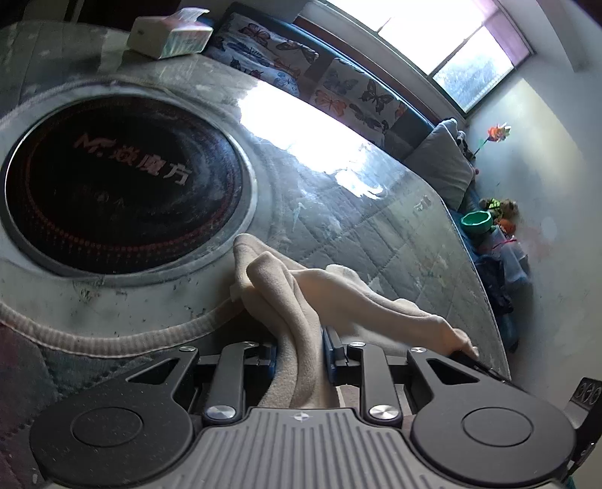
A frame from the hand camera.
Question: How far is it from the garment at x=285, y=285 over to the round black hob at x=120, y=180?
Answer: 0.151 m

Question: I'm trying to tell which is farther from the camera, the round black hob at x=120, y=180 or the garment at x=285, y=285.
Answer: The round black hob

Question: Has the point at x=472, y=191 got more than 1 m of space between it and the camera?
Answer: Yes

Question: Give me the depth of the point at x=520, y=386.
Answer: 1.331 m

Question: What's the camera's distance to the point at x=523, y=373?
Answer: 1.350 m

